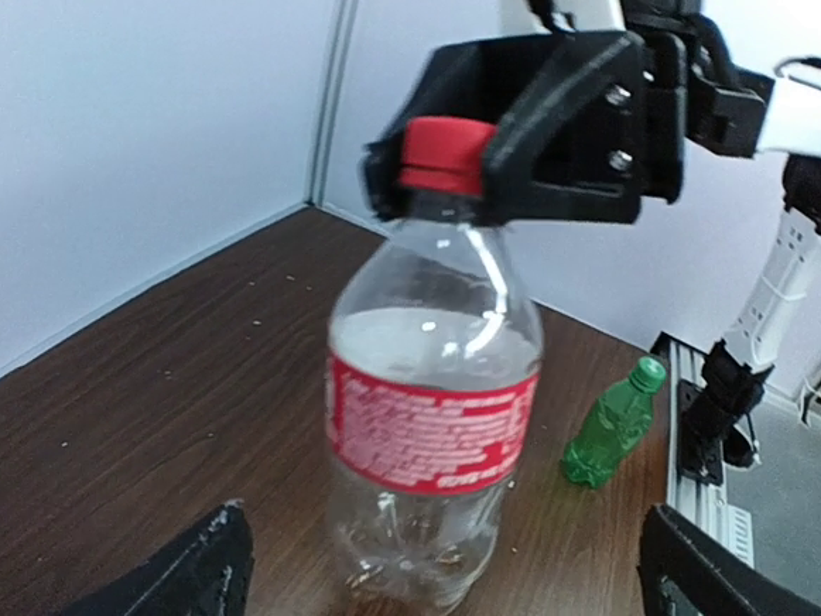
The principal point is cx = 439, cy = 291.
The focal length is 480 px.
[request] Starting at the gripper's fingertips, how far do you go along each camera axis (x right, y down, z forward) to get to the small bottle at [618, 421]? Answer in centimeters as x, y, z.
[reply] (16.7, 7.0, 32.5)
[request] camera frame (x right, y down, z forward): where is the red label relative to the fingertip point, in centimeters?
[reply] (-0.7, -1.7, 1.8)
